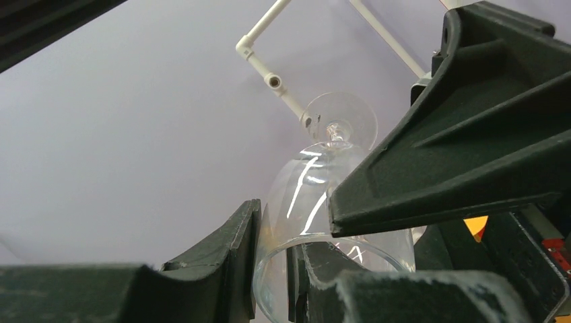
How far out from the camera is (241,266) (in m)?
0.10

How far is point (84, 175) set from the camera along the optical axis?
0.73 metres

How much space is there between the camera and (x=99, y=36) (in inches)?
29.85

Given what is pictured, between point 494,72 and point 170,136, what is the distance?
2.579 feet

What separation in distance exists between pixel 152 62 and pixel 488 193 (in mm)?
875

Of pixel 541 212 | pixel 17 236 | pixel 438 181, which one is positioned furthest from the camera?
pixel 17 236

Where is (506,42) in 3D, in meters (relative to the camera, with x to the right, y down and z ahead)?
(0.081, -0.046, 0.107)

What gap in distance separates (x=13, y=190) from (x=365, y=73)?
1.02 metres

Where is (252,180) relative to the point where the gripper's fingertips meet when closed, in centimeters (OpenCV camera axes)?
(-9.8, 2.3, 67.5)

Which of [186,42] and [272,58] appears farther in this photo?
[272,58]

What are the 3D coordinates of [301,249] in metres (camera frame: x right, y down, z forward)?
(0.004, 0.027, 0.092)

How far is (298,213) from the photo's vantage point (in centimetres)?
10.8

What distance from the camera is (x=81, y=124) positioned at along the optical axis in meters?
0.74

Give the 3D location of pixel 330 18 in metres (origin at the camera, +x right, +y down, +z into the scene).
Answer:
(0.133, -0.473, 0.935)

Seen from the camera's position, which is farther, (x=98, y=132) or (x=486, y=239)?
(x=98, y=132)

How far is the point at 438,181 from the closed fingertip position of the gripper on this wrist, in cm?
8.7

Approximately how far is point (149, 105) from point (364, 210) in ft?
2.69

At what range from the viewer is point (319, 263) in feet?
0.25

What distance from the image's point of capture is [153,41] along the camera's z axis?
78.6cm

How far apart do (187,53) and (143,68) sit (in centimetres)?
12.3

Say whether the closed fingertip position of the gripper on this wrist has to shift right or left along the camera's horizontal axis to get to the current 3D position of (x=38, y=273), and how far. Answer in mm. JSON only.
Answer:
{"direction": "left", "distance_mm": 22}

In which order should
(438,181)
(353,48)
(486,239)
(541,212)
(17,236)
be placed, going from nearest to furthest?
(438,181), (541,212), (486,239), (17,236), (353,48)

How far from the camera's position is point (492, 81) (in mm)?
108

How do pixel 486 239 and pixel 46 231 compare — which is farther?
pixel 46 231

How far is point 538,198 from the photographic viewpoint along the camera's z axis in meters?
0.07

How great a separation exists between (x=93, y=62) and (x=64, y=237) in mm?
457

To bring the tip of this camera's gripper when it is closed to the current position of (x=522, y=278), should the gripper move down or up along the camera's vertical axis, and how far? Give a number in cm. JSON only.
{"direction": "down", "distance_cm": 2.8}
